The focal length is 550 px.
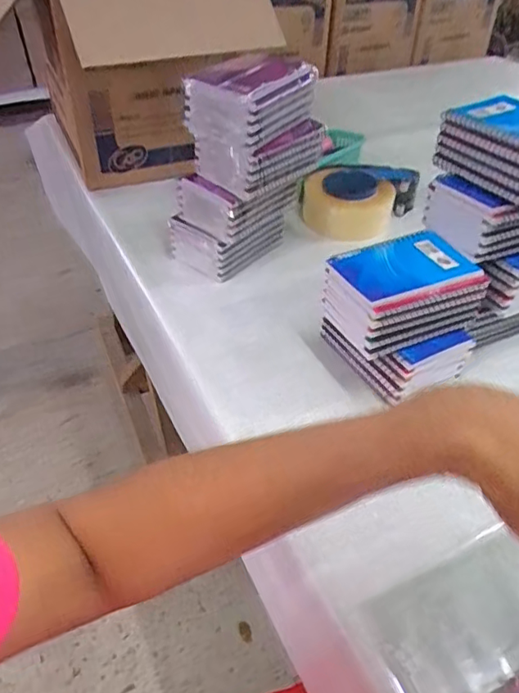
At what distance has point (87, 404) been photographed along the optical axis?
1.503 metres

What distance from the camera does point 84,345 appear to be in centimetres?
156.5

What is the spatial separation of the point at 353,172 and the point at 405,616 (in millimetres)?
580

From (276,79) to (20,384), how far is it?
1.258 metres

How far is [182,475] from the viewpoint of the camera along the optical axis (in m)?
0.282

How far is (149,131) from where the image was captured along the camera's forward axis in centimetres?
78.6

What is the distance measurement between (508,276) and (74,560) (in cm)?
44.4

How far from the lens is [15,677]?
3.402 feet

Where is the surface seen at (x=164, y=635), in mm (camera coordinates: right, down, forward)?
(-190, 581, 1103)

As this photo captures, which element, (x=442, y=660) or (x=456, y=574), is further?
(x=456, y=574)

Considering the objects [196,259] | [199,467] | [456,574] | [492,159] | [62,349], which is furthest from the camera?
[62,349]

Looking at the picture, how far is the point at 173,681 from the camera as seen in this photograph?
1.052 meters

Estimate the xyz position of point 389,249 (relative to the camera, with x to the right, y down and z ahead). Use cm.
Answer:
(12.7, -9.5, 53.8)

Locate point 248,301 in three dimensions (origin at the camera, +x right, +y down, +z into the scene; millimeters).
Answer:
(-13, -53, 650)

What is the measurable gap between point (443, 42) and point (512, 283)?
1065 mm

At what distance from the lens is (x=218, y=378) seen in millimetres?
583

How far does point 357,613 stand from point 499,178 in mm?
384

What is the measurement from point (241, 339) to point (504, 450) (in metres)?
0.405

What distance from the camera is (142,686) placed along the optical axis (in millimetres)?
1044

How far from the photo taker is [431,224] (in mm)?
558

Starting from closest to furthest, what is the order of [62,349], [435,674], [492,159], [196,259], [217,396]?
[435,674]
[492,159]
[217,396]
[196,259]
[62,349]

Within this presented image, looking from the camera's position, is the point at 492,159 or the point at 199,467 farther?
the point at 492,159

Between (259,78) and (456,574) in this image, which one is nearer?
(456,574)
